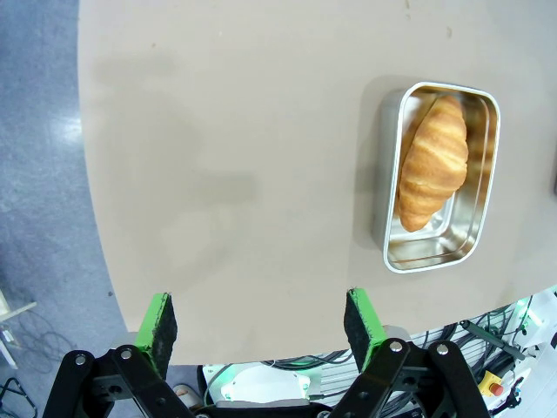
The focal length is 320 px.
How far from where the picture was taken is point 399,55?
0.894ft

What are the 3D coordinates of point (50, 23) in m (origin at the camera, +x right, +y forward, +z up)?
(-0.882, 0.821, 0.735)

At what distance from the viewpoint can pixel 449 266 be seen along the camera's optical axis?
386 millimetres

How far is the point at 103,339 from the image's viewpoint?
1.380 metres

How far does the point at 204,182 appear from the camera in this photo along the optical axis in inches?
11.59

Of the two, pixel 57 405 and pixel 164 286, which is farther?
pixel 164 286

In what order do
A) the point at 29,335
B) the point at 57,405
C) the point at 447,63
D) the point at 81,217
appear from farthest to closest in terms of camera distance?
the point at 29,335 > the point at 81,217 > the point at 447,63 > the point at 57,405

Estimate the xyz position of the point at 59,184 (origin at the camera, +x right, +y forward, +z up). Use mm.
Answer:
(-900, 1080, 121)

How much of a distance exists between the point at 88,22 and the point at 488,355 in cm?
118.3

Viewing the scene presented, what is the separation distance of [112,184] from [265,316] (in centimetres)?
22.8

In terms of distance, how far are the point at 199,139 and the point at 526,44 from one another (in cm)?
43.0

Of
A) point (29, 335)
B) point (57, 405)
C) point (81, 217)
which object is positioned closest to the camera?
point (57, 405)

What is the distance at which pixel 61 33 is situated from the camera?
0.854 meters

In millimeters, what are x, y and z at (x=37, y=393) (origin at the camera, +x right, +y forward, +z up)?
(-1699, 1486, -1269)

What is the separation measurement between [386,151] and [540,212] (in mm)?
338

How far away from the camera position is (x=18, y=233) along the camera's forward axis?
1.124 meters

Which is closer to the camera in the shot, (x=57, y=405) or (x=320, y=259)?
(x=57, y=405)

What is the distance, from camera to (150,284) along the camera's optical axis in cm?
32.7

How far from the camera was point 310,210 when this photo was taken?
322 millimetres

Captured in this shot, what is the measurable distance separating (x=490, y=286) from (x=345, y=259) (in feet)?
0.938

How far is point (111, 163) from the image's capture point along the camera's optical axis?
272 millimetres

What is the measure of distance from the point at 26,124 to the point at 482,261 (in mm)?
1518

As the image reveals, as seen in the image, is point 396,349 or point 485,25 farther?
point 485,25
